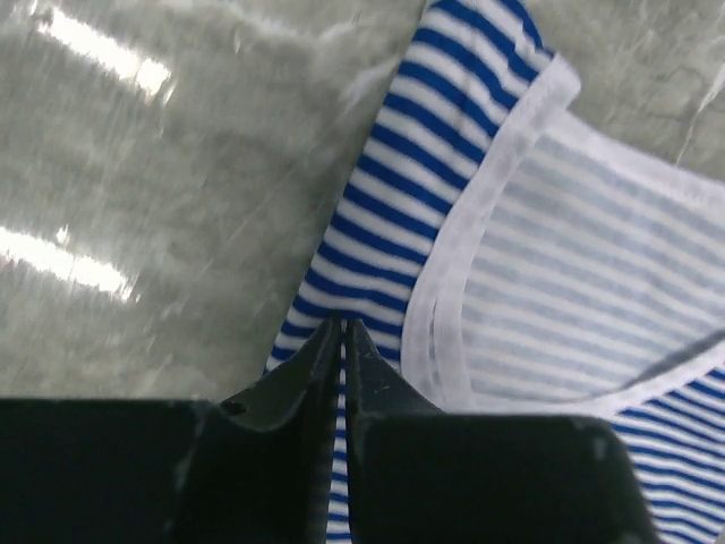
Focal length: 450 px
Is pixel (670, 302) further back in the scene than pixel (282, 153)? yes
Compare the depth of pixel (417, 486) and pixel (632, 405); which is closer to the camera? Pixel (417, 486) is the nearer one.
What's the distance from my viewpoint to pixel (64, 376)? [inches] I'd estimate 5.4 inches.
